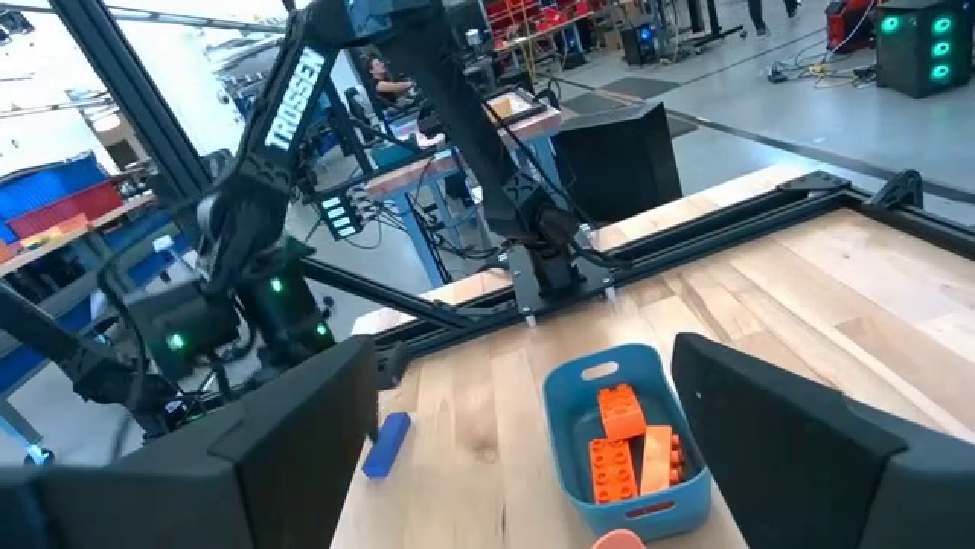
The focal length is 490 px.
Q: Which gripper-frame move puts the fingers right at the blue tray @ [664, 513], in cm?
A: 10.4 cm right, then 20.1 cm down, then 14.2 cm forward
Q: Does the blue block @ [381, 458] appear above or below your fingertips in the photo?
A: Below
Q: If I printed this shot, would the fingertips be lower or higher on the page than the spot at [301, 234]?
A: Lower
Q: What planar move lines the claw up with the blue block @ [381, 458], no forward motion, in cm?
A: 11.7 cm left, then 29.9 cm down
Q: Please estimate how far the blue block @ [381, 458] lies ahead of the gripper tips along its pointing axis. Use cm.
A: Roughly 30.2 cm
